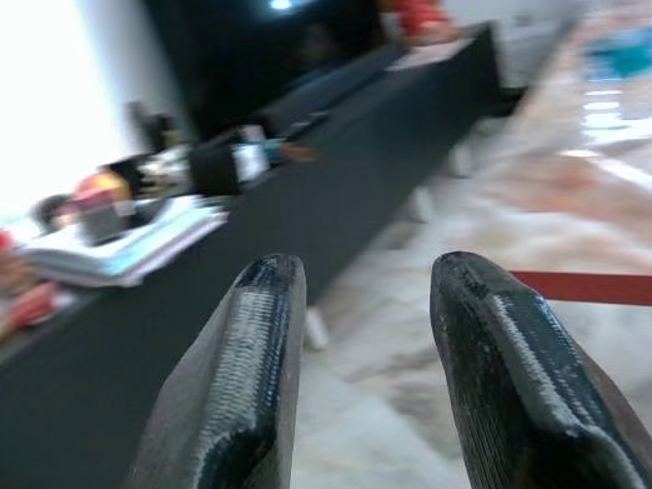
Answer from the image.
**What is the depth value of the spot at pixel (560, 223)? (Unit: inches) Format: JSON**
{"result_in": 11.7}

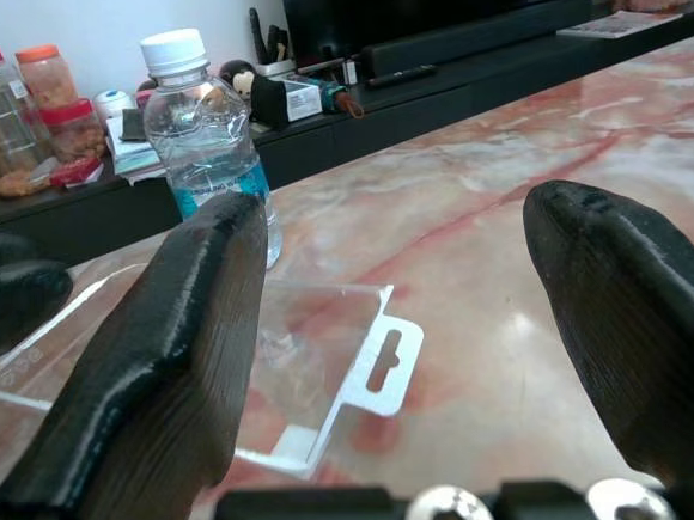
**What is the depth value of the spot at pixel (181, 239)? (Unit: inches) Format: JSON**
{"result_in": 2.8}

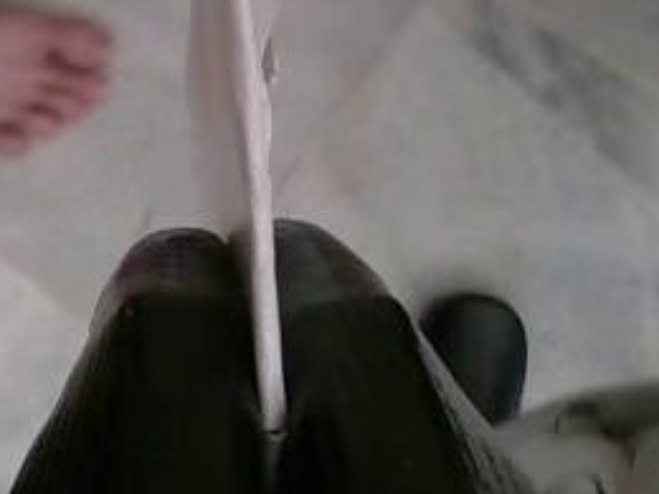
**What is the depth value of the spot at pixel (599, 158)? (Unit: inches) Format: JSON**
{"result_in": 25.7}

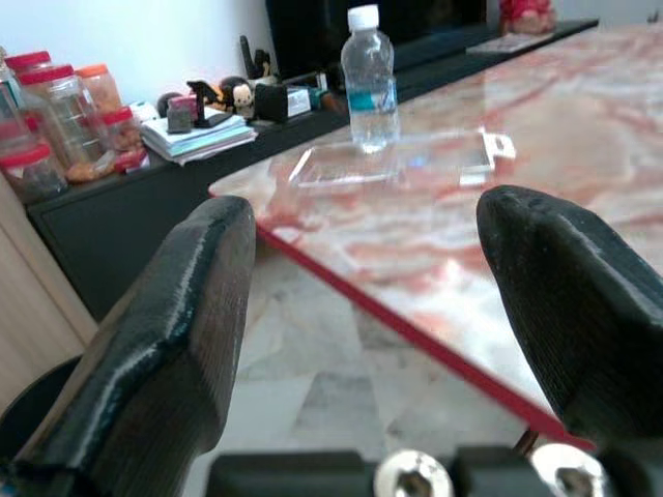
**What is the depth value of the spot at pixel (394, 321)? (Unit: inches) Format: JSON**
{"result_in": 9.4}

